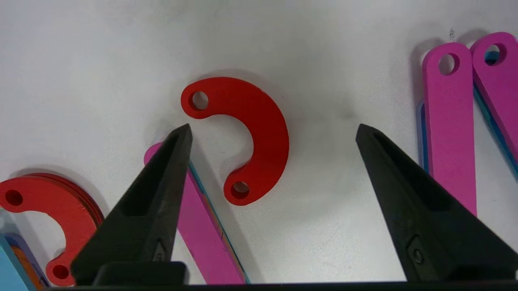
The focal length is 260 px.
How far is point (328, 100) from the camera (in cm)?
13.4
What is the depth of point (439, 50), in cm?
11.5
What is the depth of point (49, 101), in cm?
14.0
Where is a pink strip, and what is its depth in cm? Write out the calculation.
Pixel: (202, 234)
Opposite edges: (185, 243), (217, 226)
Apparent size = sqrt((217 - 185)**2 + (243 - 226)**2) = 36 px
True size ~ 2.0 cm
Distance from the camera = focal length * true size / apparent size = 260 * 2.0 / 36 = 14.4 cm
